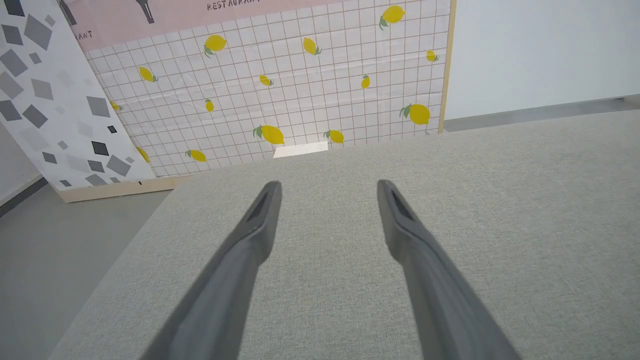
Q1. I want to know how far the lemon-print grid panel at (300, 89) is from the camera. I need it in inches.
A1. 35.3 inches

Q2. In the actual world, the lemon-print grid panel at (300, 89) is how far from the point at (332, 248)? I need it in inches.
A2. 28.9 inches

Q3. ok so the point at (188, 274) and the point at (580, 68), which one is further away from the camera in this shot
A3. the point at (580, 68)

